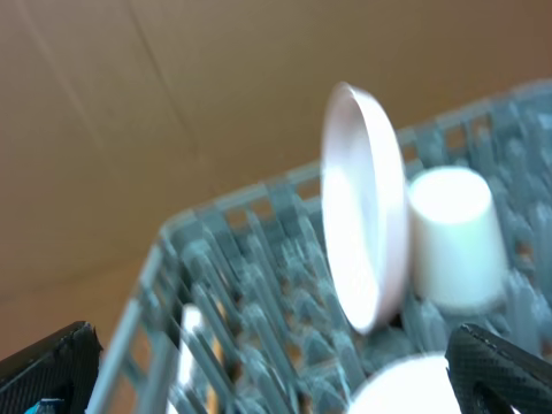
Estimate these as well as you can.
| distance point (74,345) to the plate at (365,207) (cm) | 27.4 |
| distance point (4,192) to point (102,18) (cm) | 33.9 |
| estimated depth of the plate at (365,207) (cm) | 32.6 |
| Euclidean point (161,312)–point (422,167) (cm) | 34.2 |
| deeper object, point (420,222) vs point (131,161) | point (131,161) |
| nearer to lens (point (74,345) / point (161,312)) | point (74,345) |
| d(point (420,222), point (131,161)) (cm) | 48.4 |
